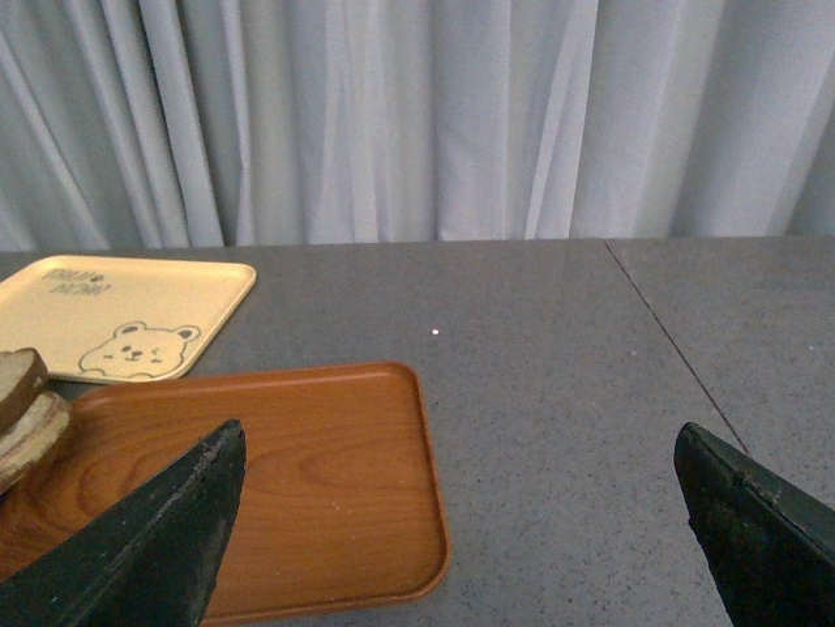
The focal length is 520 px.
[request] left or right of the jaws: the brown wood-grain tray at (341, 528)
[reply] left
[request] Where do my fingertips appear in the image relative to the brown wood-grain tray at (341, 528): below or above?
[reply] above
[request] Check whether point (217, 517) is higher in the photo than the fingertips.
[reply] no
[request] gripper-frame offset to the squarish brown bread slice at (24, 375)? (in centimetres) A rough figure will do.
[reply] 29 left, 15 down, 22 forward
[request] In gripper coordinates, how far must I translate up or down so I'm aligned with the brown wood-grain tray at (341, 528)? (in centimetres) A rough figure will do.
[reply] 23 down
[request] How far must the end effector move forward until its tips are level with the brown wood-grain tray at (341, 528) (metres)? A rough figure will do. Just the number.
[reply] 0.16
